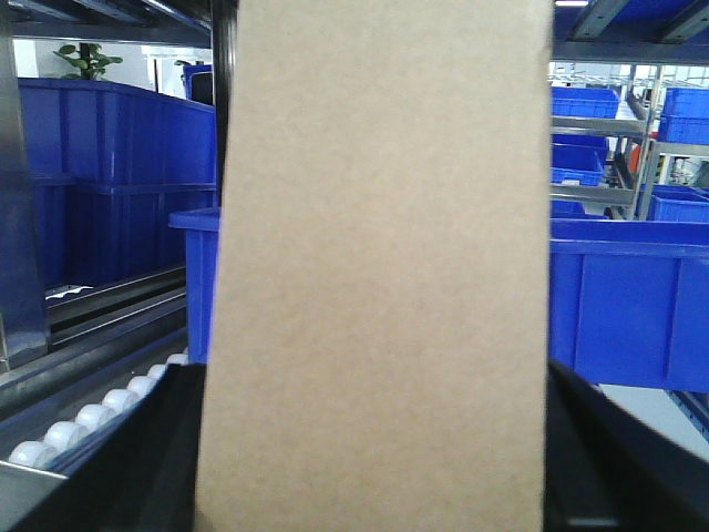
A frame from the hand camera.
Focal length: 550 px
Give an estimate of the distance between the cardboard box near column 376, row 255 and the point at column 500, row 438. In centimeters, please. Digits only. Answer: 3.1
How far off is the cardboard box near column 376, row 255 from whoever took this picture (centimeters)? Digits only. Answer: 8.1
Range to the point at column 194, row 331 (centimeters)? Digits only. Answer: 60.8
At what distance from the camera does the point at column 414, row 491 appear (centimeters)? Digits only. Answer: 7.9
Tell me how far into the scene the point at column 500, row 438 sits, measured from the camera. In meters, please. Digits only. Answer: 0.078
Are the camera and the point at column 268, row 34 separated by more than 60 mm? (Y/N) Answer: Y
